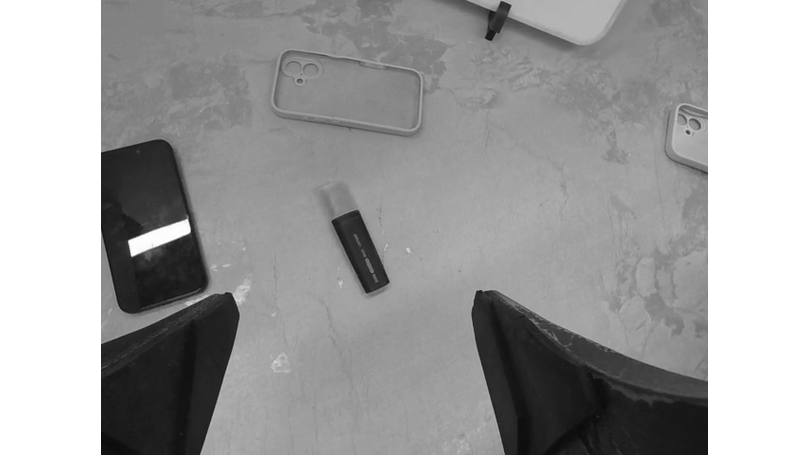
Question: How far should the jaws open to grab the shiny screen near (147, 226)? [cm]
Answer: 7.3

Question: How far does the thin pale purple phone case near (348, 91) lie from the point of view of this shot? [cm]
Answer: 41.9

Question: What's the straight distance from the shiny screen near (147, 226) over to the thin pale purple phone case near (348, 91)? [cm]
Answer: 22.9

